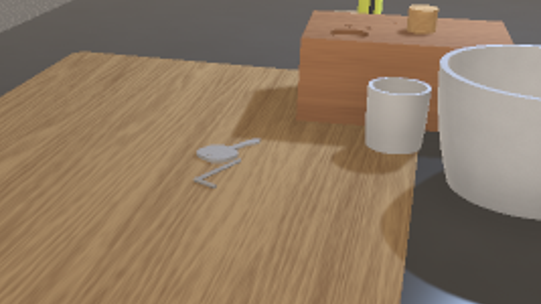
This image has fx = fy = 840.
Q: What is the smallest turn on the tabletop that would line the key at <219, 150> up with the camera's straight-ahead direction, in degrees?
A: ~43°.
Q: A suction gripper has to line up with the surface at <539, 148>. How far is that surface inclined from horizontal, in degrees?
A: ~82°.
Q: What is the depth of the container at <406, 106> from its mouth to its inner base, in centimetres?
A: ~4 cm.
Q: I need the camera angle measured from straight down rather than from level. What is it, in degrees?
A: ~69°.
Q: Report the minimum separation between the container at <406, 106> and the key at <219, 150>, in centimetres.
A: ~8 cm.
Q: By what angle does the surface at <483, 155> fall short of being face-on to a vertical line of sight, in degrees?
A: ~79°.
